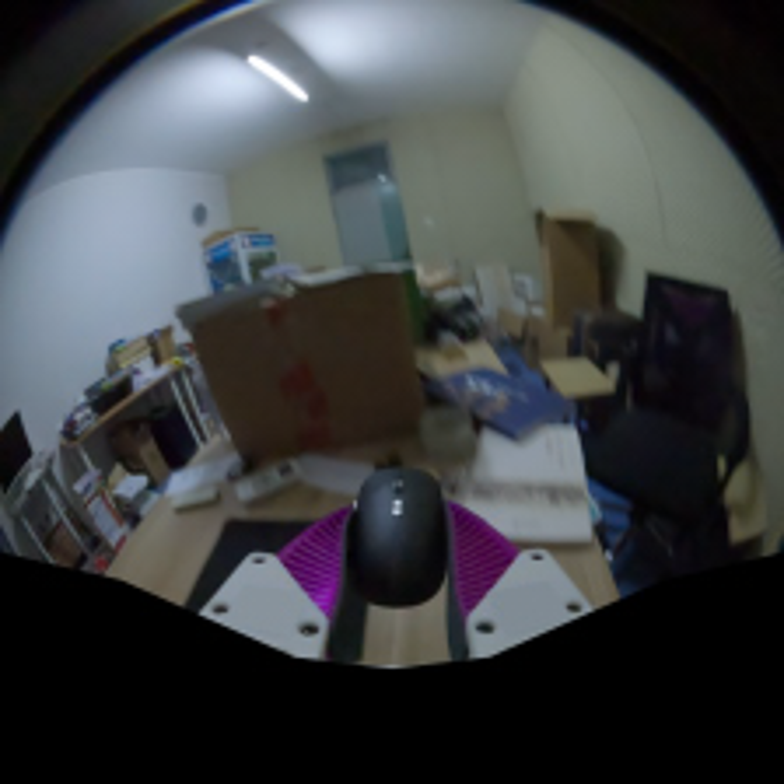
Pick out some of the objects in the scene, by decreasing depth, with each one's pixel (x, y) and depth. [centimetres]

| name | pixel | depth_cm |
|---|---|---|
| blue and white box | [236, 260] | 293.9 |
| brown cardboard box | [512, 323] | 250.9 |
| brown cardboard box | [162, 344] | 213.2 |
| brown cardboard box | [544, 341] | 204.2 |
| brown cardboard box | [568, 239] | 149.0 |
| brown cardboard box | [435, 362] | 91.3 |
| brown cardboard box | [327, 365] | 51.6 |
| white power strip | [267, 481] | 49.9 |
| black mouse pad | [236, 540] | 37.6 |
| open white book | [533, 488] | 36.5 |

